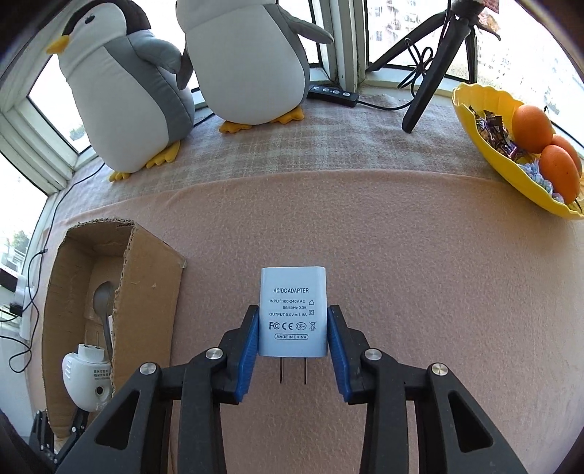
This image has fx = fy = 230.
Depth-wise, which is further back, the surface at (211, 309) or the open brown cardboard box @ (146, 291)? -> The surface at (211, 309)
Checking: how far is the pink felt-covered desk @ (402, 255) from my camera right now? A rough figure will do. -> 15 centimeters
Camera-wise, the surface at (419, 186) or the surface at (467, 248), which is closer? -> The surface at (467, 248)
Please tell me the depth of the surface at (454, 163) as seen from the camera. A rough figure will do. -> 18 centimeters
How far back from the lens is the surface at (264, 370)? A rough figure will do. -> 14 centimeters
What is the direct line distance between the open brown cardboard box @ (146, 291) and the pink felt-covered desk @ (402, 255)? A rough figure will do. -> 18 centimeters
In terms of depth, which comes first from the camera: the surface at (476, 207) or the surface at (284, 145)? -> The surface at (476, 207)
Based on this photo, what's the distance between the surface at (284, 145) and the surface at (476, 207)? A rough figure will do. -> 20 centimeters
